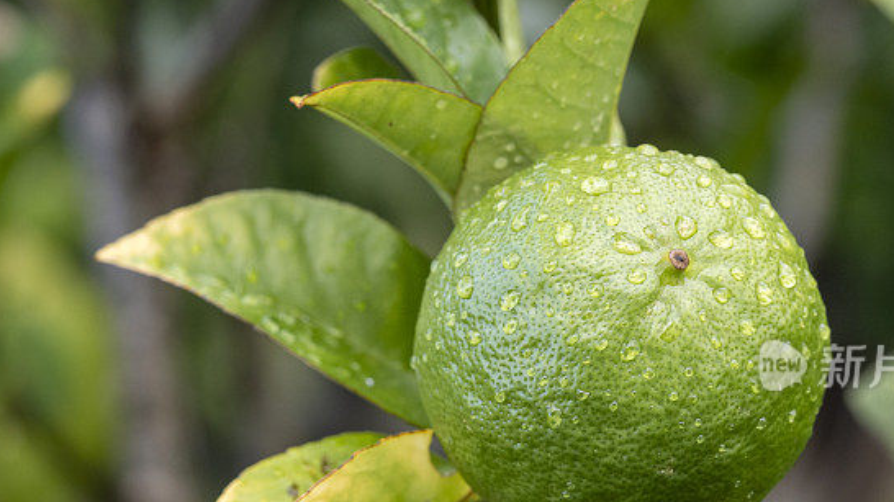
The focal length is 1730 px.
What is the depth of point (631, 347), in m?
0.232
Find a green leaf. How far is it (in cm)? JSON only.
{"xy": [298, 282], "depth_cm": 26.6}
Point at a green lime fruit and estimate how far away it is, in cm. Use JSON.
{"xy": [623, 350], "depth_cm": 23.2}
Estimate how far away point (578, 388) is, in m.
0.234
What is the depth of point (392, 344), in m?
0.269
